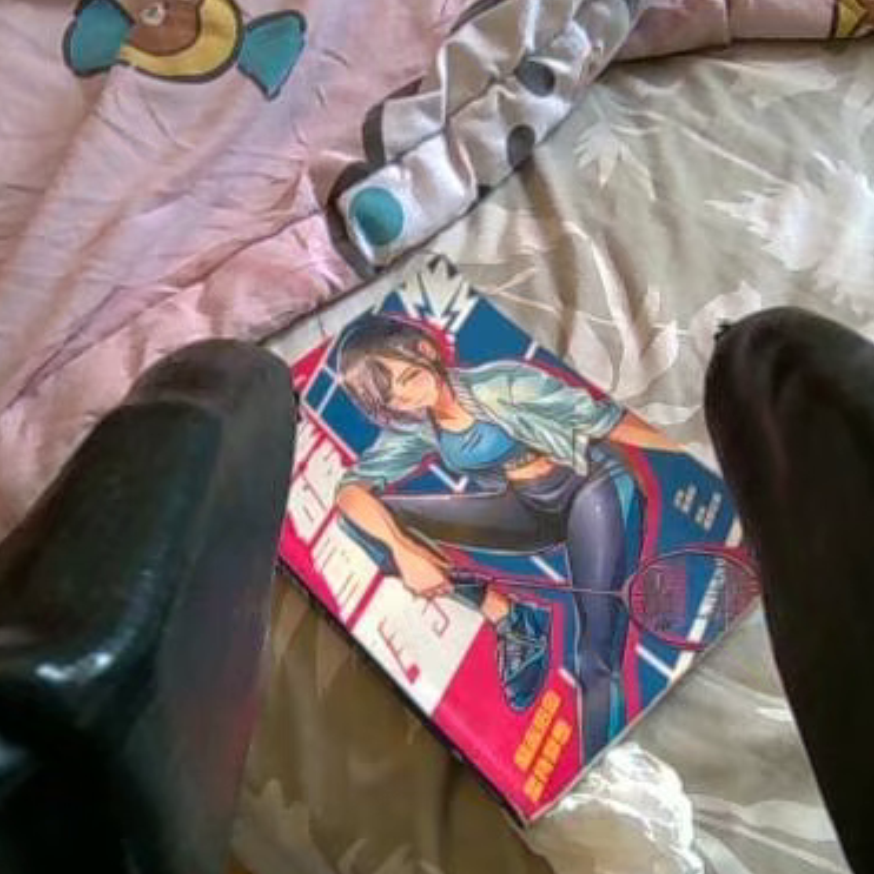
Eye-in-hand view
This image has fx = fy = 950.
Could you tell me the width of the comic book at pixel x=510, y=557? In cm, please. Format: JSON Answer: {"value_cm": 15.0}
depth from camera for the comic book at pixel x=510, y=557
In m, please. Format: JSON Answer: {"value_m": 0.370}
